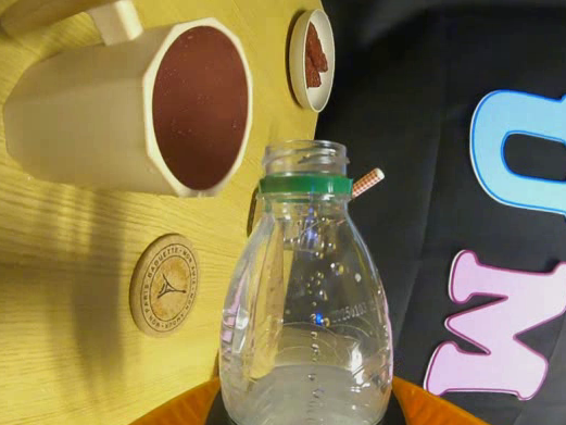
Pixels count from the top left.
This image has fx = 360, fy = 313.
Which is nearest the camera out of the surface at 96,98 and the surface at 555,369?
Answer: The surface at 96,98, I think.
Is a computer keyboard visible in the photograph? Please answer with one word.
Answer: No
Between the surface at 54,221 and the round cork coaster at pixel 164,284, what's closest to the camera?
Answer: The surface at 54,221 is nearer the lens.
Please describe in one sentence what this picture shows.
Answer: A clear plastic bottle with a green ring around its neck is seen in front of a wooden table holding a pale faceted mug, a round cork coaster and a small white dish, with large colored letters on a dark surface nearby.
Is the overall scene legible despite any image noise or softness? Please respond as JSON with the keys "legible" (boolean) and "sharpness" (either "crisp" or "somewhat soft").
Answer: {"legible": true, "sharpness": "somewhat soft"}
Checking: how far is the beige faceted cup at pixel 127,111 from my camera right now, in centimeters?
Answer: That's 10.4 centimeters.
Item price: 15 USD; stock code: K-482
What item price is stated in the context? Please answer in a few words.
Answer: 15 USD
